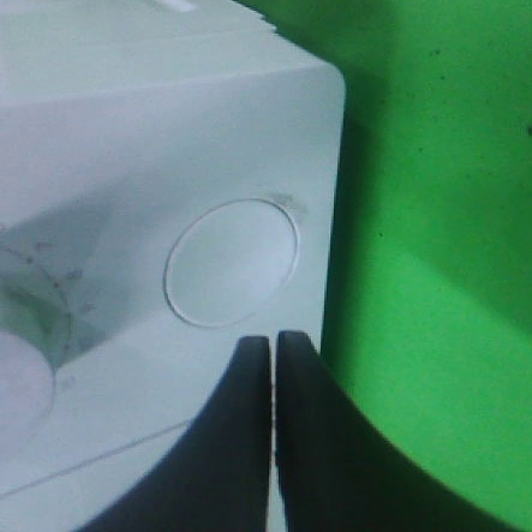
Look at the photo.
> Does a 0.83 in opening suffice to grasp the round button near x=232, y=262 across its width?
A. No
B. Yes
A.
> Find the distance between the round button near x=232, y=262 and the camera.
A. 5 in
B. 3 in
A.
